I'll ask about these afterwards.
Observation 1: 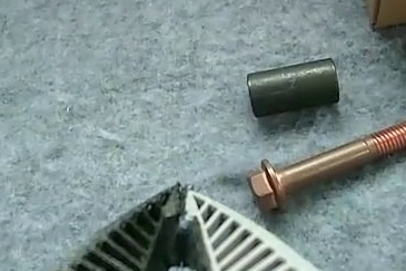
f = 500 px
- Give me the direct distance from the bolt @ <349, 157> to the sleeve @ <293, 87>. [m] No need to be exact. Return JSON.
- {"value_m": 0.03}
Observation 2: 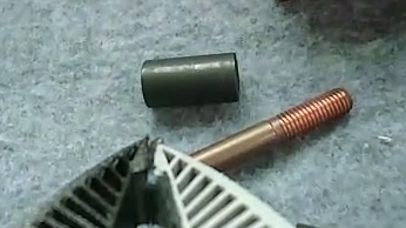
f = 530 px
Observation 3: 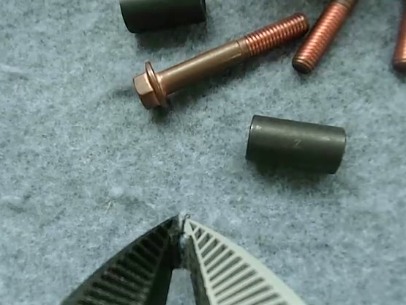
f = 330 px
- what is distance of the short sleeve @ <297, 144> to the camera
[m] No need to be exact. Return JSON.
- {"value_m": 0.12}
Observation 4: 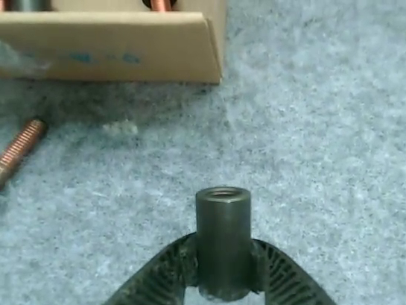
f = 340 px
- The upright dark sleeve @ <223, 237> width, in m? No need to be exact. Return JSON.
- {"value_m": 0.02}
